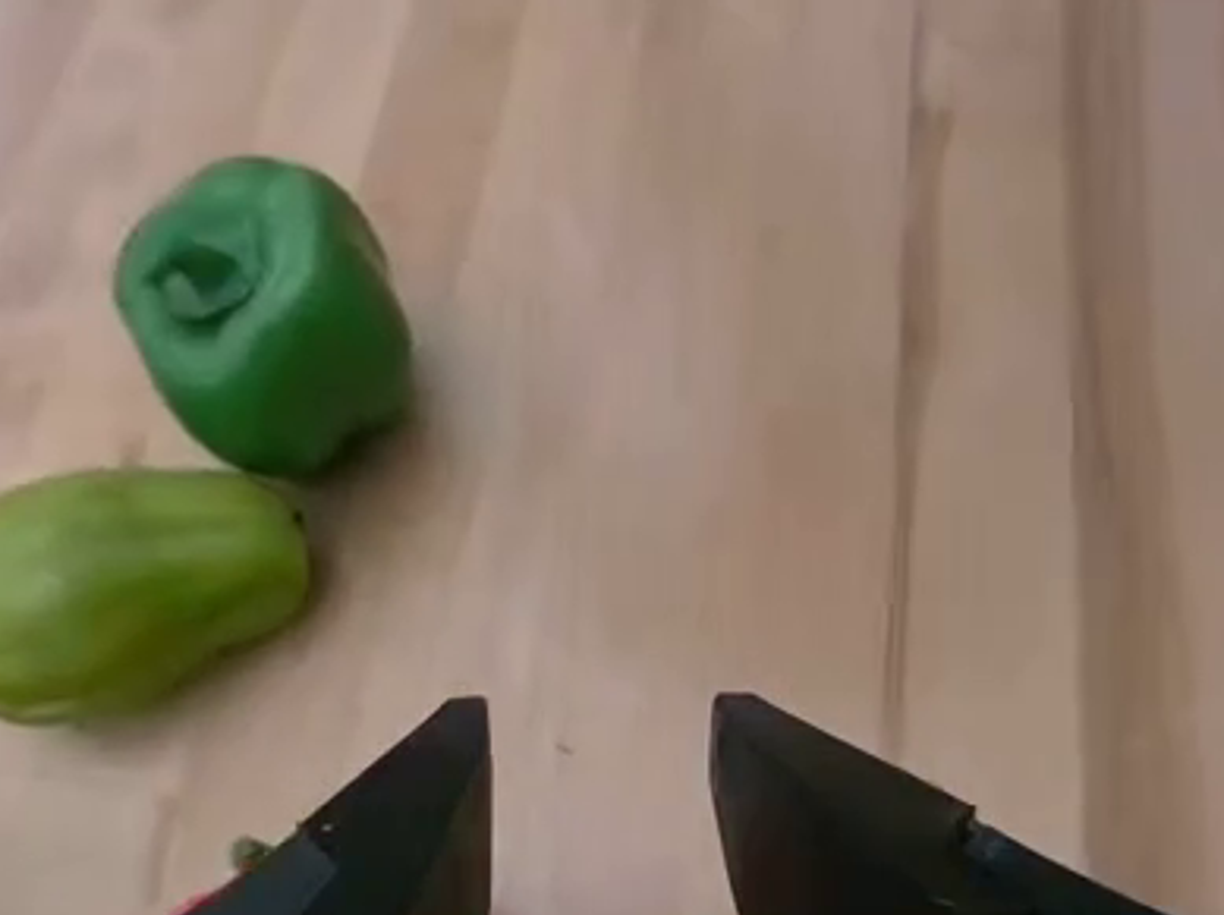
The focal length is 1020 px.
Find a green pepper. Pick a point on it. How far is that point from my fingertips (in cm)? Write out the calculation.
Where the fingertips would meet: at (593, 754), depth ≈ 11.0 cm
Green pepper: at (262, 316), depth ≈ 25.5 cm
Forward = object depth − fingertip depth = 25.5 − 11.0 = 14.5 cm
Right of the fingertips ≈ -6.9 cm
Down from the fingertips ≈ -8.4 cm
Total distance = √(forward² + right² + down²) = √(14.5² + (-6.9)² + (-8.4)²) = 18.1 cm
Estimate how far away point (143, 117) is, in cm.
39.9
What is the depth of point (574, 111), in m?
0.362
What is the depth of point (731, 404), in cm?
30.7
